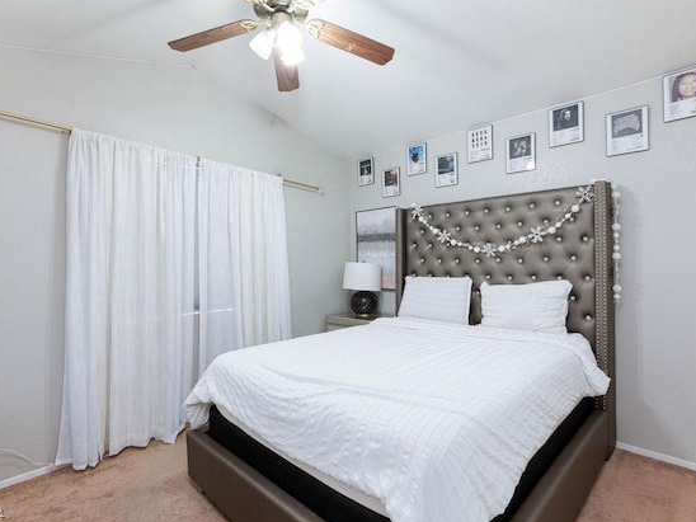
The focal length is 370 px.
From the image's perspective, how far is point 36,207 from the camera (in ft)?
6.55

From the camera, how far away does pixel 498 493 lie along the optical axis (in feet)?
3.47

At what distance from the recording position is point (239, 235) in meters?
2.86

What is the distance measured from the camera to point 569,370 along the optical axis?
5.77 ft

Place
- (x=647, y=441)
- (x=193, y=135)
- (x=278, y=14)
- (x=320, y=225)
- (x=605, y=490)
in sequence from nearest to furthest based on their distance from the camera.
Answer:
(x=278, y=14) < (x=605, y=490) < (x=647, y=441) < (x=193, y=135) < (x=320, y=225)

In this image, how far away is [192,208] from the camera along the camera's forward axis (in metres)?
2.62

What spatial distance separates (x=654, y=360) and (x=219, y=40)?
294 cm

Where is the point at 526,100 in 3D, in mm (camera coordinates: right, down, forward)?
(1219, -1097, 2532)

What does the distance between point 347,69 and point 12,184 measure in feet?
6.84

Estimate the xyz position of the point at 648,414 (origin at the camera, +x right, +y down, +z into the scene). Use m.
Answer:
(1.78, 0.91, 2.22)

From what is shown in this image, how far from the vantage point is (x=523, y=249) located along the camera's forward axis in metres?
2.61

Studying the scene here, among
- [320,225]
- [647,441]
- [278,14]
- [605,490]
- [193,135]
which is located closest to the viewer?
[278,14]

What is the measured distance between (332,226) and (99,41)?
2267mm

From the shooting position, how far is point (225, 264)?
9.20 feet

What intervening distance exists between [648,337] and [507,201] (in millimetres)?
1180

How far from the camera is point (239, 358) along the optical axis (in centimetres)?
175

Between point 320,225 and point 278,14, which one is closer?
point 278,14

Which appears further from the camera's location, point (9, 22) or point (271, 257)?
point (271, 257)

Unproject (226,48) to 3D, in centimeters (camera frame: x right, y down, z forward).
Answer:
(-82, -143, 243)

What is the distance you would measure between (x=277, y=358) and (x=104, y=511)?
110cm

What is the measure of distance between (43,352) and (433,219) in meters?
2.79

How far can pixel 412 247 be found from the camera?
3220 mm

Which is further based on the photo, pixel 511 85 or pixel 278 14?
pixel 511 85
